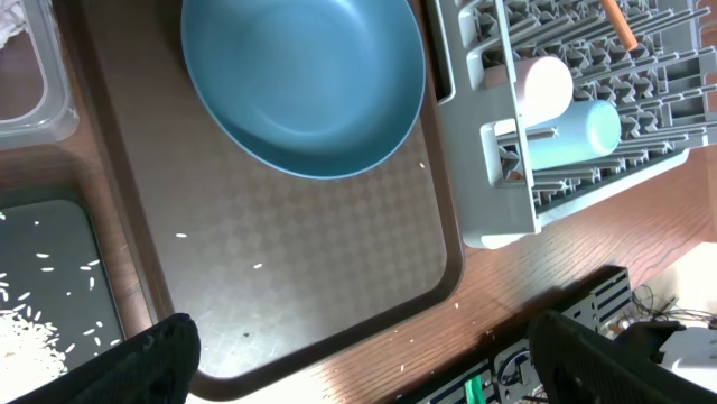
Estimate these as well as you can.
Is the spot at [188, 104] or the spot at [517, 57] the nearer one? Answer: the spot at [188, 104]
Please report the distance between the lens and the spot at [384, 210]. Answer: 37.1 cm
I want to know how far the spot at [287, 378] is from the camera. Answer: 32.7 cm
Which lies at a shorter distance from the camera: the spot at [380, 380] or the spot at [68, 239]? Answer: the spot at [68, 239]
